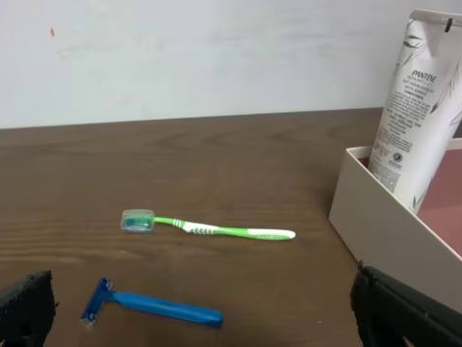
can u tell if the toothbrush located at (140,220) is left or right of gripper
Left
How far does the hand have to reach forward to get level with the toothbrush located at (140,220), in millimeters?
218 mm
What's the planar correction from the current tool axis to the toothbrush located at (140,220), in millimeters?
62 mm to the left, 126 mm down
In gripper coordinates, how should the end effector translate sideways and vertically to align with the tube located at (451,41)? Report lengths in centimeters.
17.4 cm to the right, 6.0 cm up
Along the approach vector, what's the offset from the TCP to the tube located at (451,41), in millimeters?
158 mm
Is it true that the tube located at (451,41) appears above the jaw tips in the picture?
Yes
